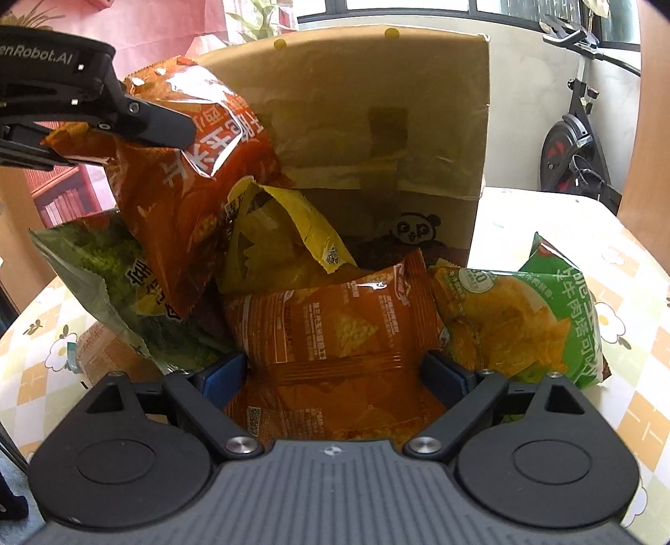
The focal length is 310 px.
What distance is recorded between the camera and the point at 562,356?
122 mm

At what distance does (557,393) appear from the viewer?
0.07 m

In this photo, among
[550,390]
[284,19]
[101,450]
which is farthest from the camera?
[284,19]

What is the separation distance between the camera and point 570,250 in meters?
0.30

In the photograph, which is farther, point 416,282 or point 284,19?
point 284,19

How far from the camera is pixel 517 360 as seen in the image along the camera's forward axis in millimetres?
131

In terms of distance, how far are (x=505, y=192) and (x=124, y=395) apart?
0.54 m

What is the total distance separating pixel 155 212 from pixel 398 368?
0.401 ft

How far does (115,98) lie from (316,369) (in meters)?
0.13

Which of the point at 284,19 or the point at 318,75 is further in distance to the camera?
the point at 284,19

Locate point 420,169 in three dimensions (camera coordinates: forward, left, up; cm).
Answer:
(22.6, -7.0, 8.2)

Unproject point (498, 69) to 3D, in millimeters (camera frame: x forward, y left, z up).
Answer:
(1175, -867, 1059)

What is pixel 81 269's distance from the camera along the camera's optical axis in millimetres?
125

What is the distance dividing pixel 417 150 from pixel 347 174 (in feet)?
0.20

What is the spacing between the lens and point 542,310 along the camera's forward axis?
128mm

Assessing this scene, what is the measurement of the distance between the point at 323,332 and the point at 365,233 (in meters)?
0.17

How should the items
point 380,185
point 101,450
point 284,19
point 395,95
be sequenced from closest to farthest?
1. point 101,450
2. point 395,95
3. point 380,185
4. point 284,19

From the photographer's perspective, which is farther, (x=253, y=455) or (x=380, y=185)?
(x=380, y=185)

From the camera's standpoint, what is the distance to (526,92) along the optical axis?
1184 mm

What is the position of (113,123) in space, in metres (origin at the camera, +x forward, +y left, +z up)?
(0.084, 0.082, 0.057)

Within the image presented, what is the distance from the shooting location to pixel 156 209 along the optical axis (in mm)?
120

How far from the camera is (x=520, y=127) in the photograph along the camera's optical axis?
1.31 m

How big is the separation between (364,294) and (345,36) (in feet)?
0.61
